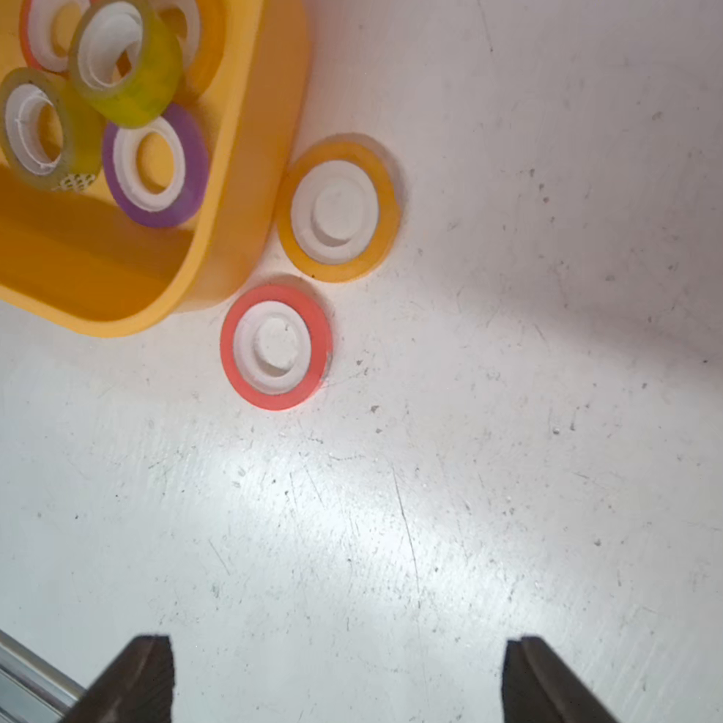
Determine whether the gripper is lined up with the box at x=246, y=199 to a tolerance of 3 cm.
no

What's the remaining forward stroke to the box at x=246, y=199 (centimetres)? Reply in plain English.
Only counting the approach direction, the box at x=246, y=199 is forward of the fingertip plane by 13.5 cm.

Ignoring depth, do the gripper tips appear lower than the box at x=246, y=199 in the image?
Yes.

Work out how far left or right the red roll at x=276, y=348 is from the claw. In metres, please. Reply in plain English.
The sideways correction needed to align the end effector with the red roll at x=276, y=348 is 0.038 m left.

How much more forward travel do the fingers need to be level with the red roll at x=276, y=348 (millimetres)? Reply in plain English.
To be level with the red roll at x=276, y=348, the gripper must still advance 151 mm.

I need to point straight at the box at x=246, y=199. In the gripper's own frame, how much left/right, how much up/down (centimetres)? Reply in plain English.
The in-plane displacement from the gripper axis to the box at x=246, y=199 amounts to 4.3 cm left and 6.3 cm up.

